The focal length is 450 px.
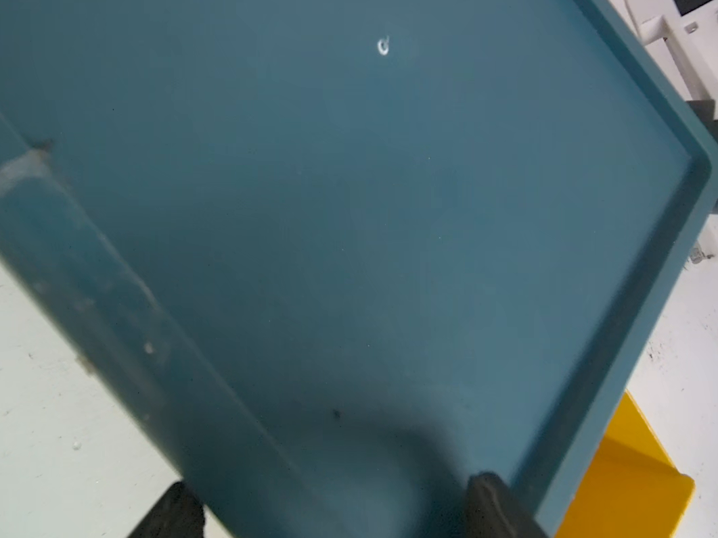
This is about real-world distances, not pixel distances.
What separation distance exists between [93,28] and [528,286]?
11.6cm

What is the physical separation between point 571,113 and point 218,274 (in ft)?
0.40

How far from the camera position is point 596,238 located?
14.0 cm

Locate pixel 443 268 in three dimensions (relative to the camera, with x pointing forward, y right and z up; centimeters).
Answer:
(11.4, 2.1, 0.0)

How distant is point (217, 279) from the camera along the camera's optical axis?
0.289 feet

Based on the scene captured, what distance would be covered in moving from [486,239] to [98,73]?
97 mm

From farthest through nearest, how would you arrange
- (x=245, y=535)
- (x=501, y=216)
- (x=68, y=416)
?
(x=68, y=416)
(x=501, y=216)
(x=245, y=535)

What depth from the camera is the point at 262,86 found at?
102 millimetres

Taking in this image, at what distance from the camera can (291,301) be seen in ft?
0.31

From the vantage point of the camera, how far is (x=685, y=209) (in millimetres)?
157

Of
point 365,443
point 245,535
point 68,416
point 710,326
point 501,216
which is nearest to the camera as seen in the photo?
point 245,535

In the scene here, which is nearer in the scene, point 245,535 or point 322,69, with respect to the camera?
point 245,535

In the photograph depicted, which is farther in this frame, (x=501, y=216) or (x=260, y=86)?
(x=501, y=216)

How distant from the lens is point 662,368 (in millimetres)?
456

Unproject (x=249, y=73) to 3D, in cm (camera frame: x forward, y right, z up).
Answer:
(10.1, -2.5, 4.2)

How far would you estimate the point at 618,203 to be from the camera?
0.15 meters

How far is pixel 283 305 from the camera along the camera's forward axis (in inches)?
3.69

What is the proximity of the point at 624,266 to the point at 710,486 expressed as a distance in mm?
436

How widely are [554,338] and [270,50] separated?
10.0 cm

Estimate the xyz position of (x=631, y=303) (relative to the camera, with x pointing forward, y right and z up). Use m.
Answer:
(0.137, 0.078, -0.009)

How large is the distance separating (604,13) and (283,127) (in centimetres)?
13.5

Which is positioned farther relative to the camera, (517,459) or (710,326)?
(710,326)

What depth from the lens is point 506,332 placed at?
11.7 centimetres
